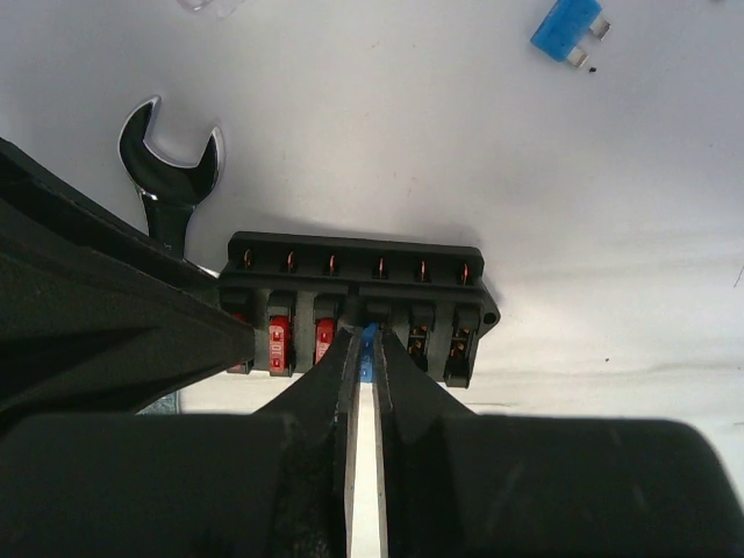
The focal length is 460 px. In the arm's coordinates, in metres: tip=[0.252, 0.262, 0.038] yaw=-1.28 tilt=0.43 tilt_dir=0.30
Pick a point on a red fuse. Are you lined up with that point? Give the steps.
Red fuse: pixel (280, 334)
Where the gripper would land: (359, 319)
Gap right in the image ≈ -0.027 m
Gap up in the image ≈ -0.002 m
Image right, in the arm's axes = (cos(yaw), sin(yaw)) = (cos(-1.28), sin(-1.28)) = (0.287, -0.958)
Image up, in the arm's axes = (-sin(yaw), cos(yaw)) = (0.958, 0.287)
Move = gap right × image right + gap up × image up = -0.027 × (0.287, -0.958) + (-0.002) × (0.958, 0.287) = (-0.010, 0.025) m
Target = tip + move = (0.252, 0.262) + (-0.010, 0.025) = (0.242, 0.287) m
Distance to move = √((-0.010)² + 0.025²) = 0.027 m
Lined up (within 0.02 m)? 0.027 ≥ 0.02, so no
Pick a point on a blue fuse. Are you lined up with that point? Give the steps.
Blue fuse: pixel (562, 43)
Where the gripper would land: (359, 319)
Gap right in the image ≈ 0.063 m
Gap up in the image ≈ 0.086 m
Image right, in the arm's axes = (cos(yaw), sin(yaw)) = (cos(-1.28), sin(-1.28)) = (0.287, -0.958)
Image up, in the arm's axes = (-sin(yaw), cos(yaw)) = (0.958, 0.287)
Move = gap right × image right + gap up × image up = 0.063 × (0.287, -0.958) + 0.086 × (0.958, 0.287) = (0.100, -0.036) m
Target = tip + move = (0.252, 0.262) + (0.100, -0.036) = (0.352, 0.226) m
Distance to move = √(0.100² + (-0.036)²) = 0.106 m
Lined up (within 0.02 m)? 0.106 ≥ 0.02, so no
